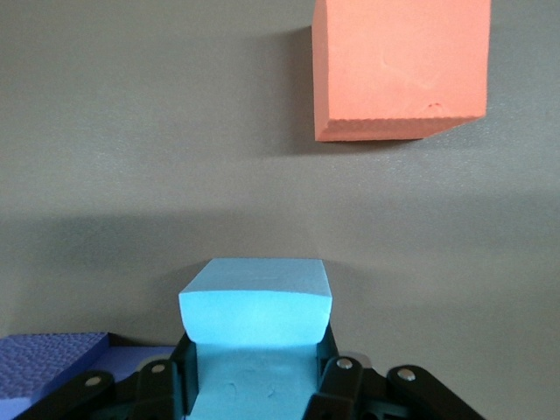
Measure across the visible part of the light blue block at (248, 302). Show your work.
True size ≈ 5.9 cm
Endpoints: (179, 302), (331, 302)
Apparent size = 331 - 179 = 152 px
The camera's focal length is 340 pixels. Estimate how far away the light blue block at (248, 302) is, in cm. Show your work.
Distance = focal length · true size / apparent size = 340 · 5.9 / 152 = 13.2 cm
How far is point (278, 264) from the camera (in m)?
0.17
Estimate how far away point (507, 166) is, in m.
0.18
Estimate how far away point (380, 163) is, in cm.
18.4
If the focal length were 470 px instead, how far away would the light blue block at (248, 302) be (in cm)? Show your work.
Distance = focal length · true size / apparent size = 470 · 5.9 / 152 = 18.2 cm
